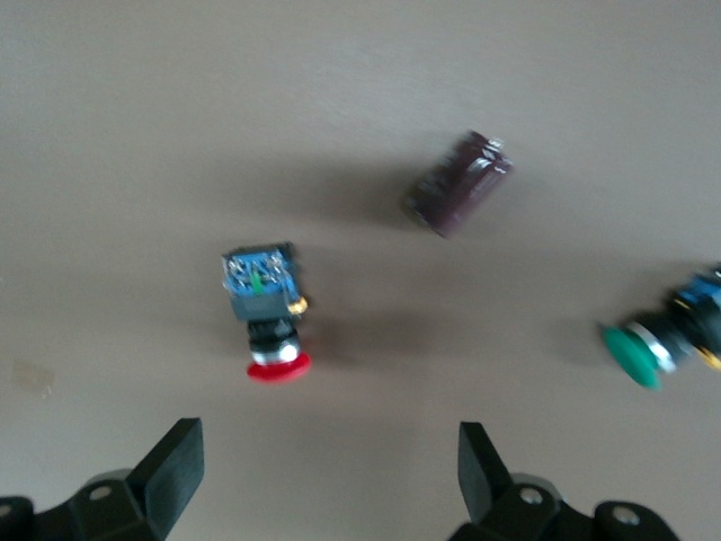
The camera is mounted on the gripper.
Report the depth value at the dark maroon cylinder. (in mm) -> 220
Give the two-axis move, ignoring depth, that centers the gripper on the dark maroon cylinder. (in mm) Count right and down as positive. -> 68, -105
